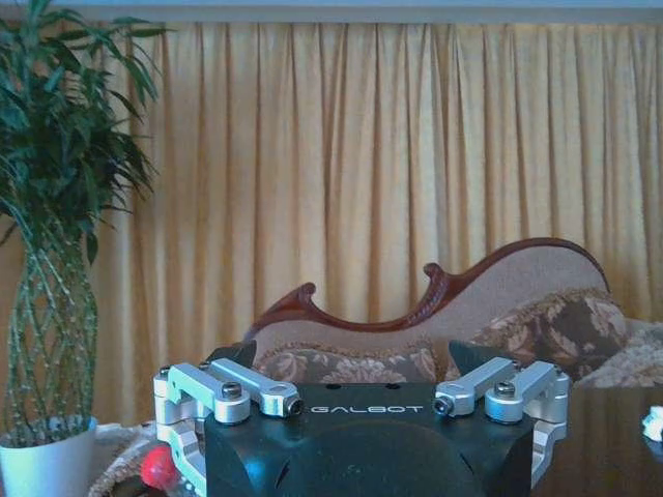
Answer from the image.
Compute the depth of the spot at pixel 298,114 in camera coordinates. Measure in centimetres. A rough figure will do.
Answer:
Approx. 233cm
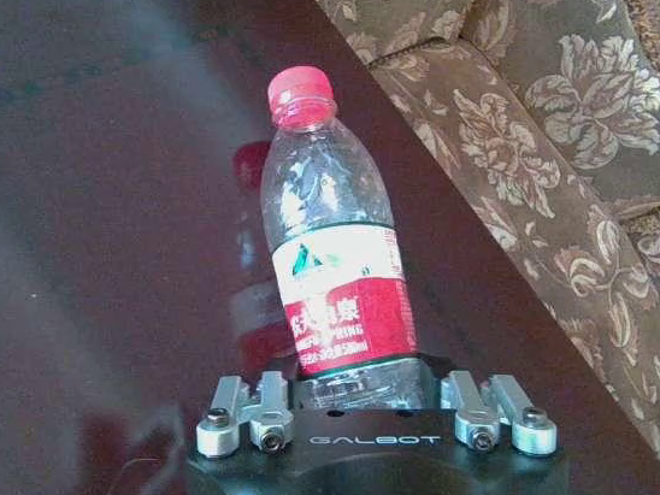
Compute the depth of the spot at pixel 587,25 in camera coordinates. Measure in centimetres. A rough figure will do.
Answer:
Approx. 99cm
